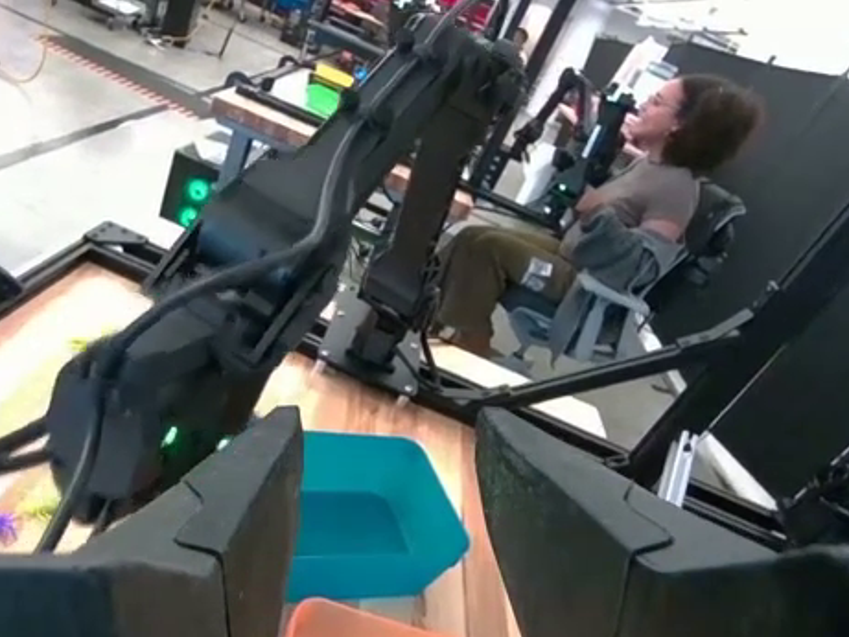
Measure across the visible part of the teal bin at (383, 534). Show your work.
True size ≈ 13.7 cm
Opposite edges: (377, 597), (386, 437)
Size in pixels = √((386 - 377)² + (597 - 437)²) = 160 px
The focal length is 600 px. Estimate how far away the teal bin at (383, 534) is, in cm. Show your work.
Distance = focal length × true size / size in pixels = 600 × 13.7 / 160 = 51.4 cm
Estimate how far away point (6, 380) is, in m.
0.53
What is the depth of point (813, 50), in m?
3.61
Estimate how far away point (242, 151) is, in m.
1.80
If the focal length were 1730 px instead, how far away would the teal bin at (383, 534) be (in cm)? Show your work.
Distance = focal length × true size / size in pixels = 1730 × 13.7 / 160 = 148.1 cm
